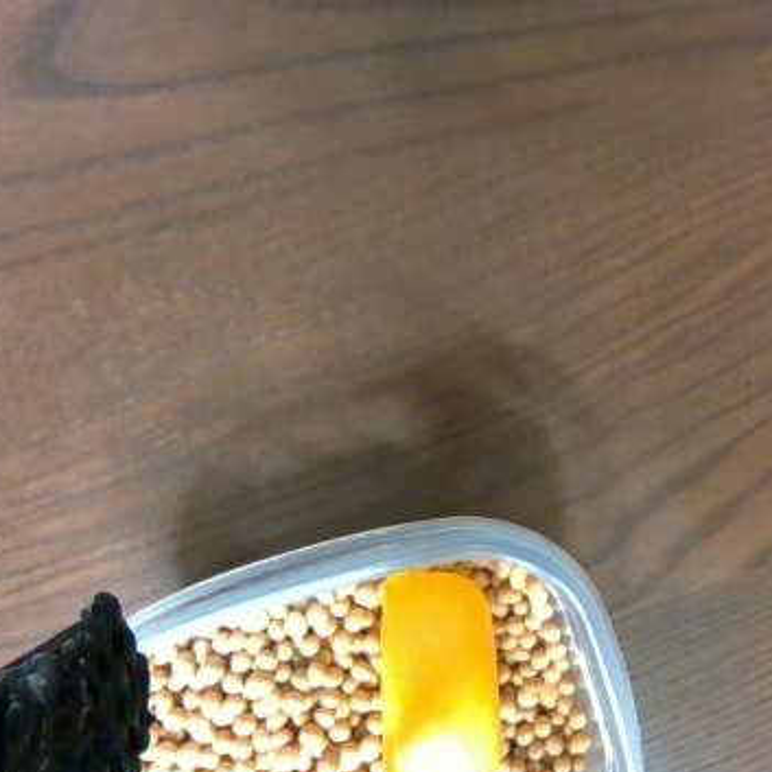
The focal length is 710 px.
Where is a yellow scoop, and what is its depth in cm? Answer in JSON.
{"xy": [442, 729], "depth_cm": 17.8}
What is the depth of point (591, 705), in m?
0.22
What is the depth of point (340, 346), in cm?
26.5
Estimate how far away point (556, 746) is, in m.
0.22
